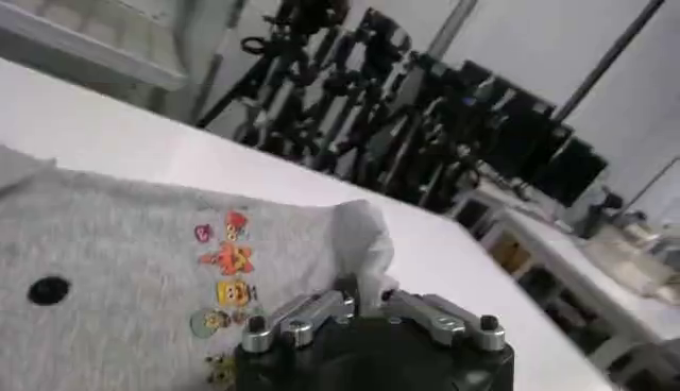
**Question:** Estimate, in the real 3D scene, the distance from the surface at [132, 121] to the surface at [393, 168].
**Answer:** 97.5 cm

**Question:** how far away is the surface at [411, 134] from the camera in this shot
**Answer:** 126.0 cm

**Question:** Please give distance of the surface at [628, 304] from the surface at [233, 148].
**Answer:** 121.0 cm

